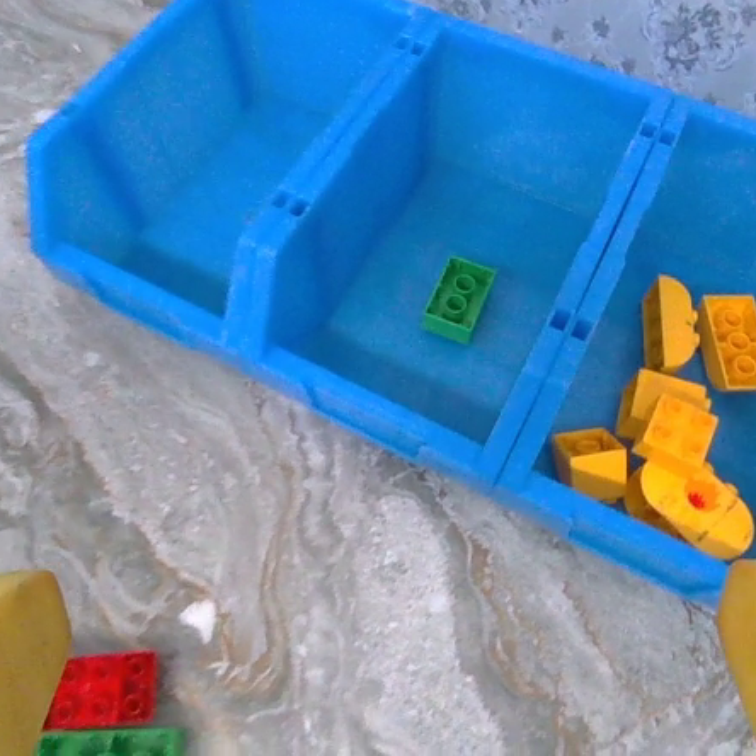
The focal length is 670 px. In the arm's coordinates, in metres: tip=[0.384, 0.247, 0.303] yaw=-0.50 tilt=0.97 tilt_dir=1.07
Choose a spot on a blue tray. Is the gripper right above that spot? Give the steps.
Blue tray: pixel (183, 189)
Spot straight below the gripper: (392, 699)
Error right in the image ≈ -0.148 m
Error up in the image ≈ 0.331 m
Image right, in the arm's axes = (cos(yaw), sin(yaw)) = (cos(-0.50), sin(-0.50)) = (0.878, -0.479)
Image up, in the arm's axes = (-sin(yaw), cos(yaw)) = (0.479, 0.878)
Move = error right × image right + error up × image up = -0.148 × (0.878, -0.479) + 0.331 × (0.479, 0.878) = (0.029, 0.362) m
Target = tip + move = (0.384, 0.247) + (0.029, 0.362) = (0.413, 0.609) m
Length of the move = √(0.029² + 0.362²) = 0.363 m
Lined up (within 0.02 m)? 0.363 ≥ 0.02, so no
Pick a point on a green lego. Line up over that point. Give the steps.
Green lego: pixel (455, 305)
Spot straight below the gripper: (392, 699)
Error right in the image ≈ 0.043 m
Error up in the image ≈ 0.220 m
Image right, in the arm's axes = (cos(yaw), sin(yaw)) = (cos(-0.50), sin(-0.50)) = (0.878, -0.479)
Image up, in the arm's axes = (-sin(yaw), cos(yaw)) = (0.479, 0.878)
Move = error right × image right + error up × image up = 0.043 × (0.878, -0.479) + 0.220 × (0.479, 0.878) = (0.143, 0.173) m
Target = tip + move = (0.384, 0.247) + (0.143, 0.173) = (0.527, 0.420) m
Length of the move = √(0.143² + 0.173²) = 0.224 m
Lined up already (within 0.02 m)? 0.224 ≥ 0.02, so no
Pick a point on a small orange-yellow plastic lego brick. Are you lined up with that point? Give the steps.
Small orange-yellow plastic lego brick: pixel (738, 360)
Spot straight below the gripper: (392, 699)
Error right in the image ≈ 0.211 m
Error up in the image ≈ 0.177 m
Image right, in the arm's axes = (cos(yaw), sin(yaw)) = (cos(-0.50), sin(-0.50)) = (0.878, -0.479)
Image up, in the arm's axes = (-sin(yaw), cos(yaw)) = (0.479, 0.878)
Move = error right × image right + error up × image up = 0.211 × (0.878, -0.479) + 0.177 × (0.479, 0.878) = (0.270, 0.054) m
Target = tip + move = (0.384, 0.247) + (0.270, 0.054) = (0.654, 0.301) m
Length of the move = √(0.270² + 0.054²) = 0.275 m
Lined up (within 0.02 m)? 0.275 ≥ 0.02, so no
